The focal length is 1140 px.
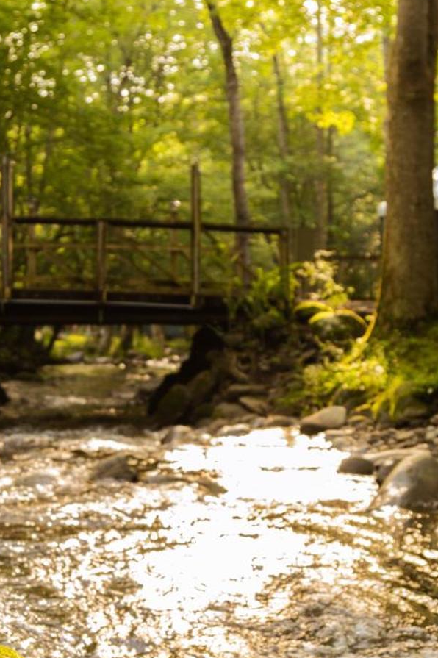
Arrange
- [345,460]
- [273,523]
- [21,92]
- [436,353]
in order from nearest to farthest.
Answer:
[273,523]
[345,460]
[436,353]
[21,92]

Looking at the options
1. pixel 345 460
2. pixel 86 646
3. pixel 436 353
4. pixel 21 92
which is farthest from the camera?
pixel 21 92

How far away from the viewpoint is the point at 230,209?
37.1 m

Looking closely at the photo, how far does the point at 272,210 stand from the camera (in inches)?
1480

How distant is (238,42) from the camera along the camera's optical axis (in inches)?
1318

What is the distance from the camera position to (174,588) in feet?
20.8

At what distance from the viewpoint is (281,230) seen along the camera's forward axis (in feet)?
58.5

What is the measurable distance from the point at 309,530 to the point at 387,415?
155 inches

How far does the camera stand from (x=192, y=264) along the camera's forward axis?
17.8 meters

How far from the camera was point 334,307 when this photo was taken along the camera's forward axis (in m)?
16.4

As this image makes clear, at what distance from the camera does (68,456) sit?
474 inches

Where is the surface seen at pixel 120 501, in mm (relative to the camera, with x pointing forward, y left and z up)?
(9191, 795, -1391)

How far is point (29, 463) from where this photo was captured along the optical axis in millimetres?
11501

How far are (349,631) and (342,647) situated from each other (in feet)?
0.82

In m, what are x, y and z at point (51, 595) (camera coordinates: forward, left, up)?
(6.11, 0.91, -1.44)

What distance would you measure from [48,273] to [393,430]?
339 inches

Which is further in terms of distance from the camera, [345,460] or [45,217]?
[45,217]

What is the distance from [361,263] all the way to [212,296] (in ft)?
45.9

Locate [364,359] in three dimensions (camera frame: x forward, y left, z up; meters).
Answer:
(13.16, -1.65, -0.34)

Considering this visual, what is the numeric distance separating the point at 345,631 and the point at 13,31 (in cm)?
1857

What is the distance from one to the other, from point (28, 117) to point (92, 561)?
1643 centimetres

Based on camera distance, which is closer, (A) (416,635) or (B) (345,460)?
(A) (416,635)

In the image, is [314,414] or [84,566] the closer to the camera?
[84,566]
